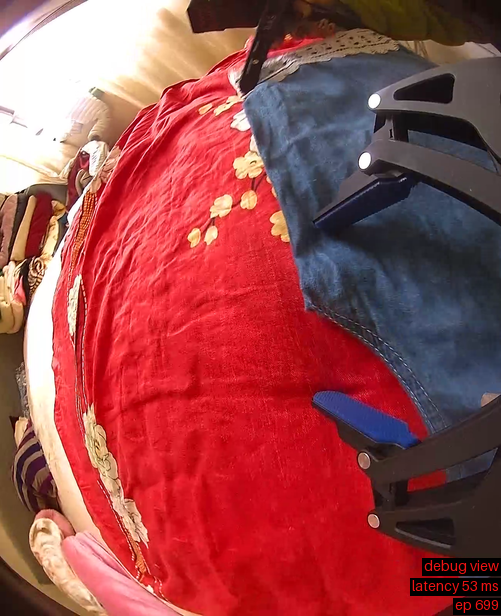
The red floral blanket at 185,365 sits 15.3 centimetres from the camera.
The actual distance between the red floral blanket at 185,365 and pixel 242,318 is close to 5.4 centimetres.
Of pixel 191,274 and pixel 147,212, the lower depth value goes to pixel 191,274.
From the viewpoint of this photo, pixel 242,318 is 13.6 centimetres away.
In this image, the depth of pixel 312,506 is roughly 9.4 centimetres.
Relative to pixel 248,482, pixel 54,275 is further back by 38.7 centimetres.
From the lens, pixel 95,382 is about 21.4 centimetres away.
